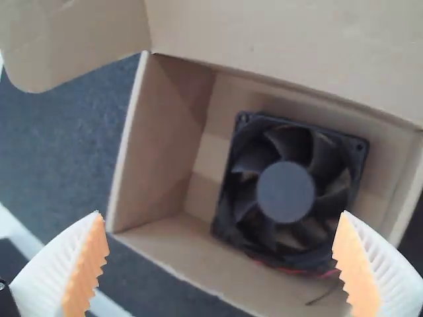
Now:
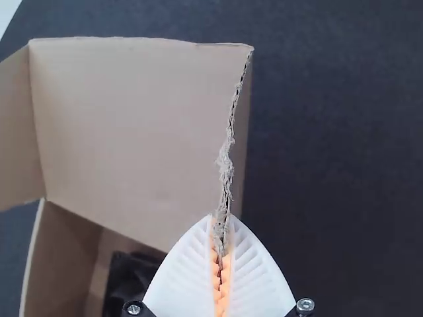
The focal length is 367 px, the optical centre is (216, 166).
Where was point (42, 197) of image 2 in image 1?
[145, 50]
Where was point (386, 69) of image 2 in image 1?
out of view
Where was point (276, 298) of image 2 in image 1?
out of view
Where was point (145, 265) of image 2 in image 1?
[281, 126]
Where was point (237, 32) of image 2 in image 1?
out of view
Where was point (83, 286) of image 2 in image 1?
[188, 163]
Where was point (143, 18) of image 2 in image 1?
out of view
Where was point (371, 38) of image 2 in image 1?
out of view
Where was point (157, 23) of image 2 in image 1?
out of view
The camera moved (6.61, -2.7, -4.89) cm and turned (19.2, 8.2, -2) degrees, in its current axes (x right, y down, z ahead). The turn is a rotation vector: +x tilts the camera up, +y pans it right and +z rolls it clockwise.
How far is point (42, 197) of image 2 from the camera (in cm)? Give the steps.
In image 1: (145, 50)
Lens distortion: too large to triangulate
Depth by eye ~ 25.5 cm
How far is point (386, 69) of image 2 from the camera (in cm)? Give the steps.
In image 1: out of view, so can't triangulate
Depth by eye ~ 28.5 cm
